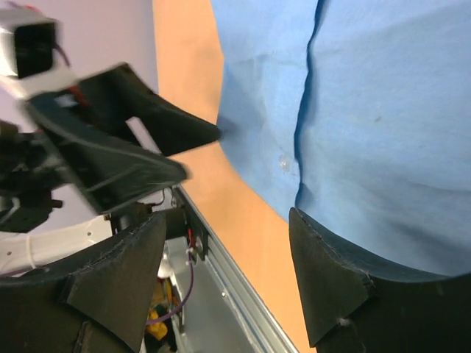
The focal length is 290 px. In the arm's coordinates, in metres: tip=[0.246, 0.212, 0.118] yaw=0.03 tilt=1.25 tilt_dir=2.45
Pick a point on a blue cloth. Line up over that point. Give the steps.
Blue cloth: pixel (344, 120)
Going straight down, the gripper lands at: (341, 198)
Gap right in the picture ≈ -0.002 m
Gap up in the picture ≈ 0.047 m
Picture right, in the arm's axes = (cos(yaw), sin(yaw)) = (cos(0.03), sin(0.03)) = (1.000, 0.030)
Picture up, in the arm's axes = (-sin(yaw), cos(yaw)) = (-0.030, 1.000)
Move = gap right · picture right + gap up · picture up = -0.002 · (1.000, 0.030) + 0.047 · (-0.030, 1.000) = (-0.003, 0.047) m
Target = tip + move = (0.246, 0.212) + (-0.003, 0.047) = (0.243, 0.259) m
Length of the move = √((-0.003)² + 0.047²) = 0.047 m
Already lined up (within 0.02 m)? 0.047 ≥ 0.02, so no
